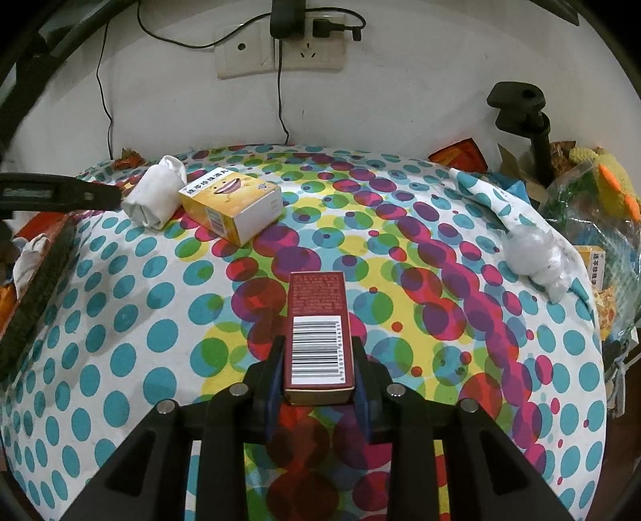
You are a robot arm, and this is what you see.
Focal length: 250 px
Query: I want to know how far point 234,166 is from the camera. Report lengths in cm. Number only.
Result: 27.9
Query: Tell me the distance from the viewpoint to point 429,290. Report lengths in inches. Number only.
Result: 6.1
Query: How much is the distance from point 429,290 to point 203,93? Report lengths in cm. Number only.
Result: 38.1
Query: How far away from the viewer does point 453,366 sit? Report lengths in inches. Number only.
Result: 4.7
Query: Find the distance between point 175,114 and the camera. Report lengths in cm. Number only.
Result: 28.1
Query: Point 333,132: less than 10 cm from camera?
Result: Nope.
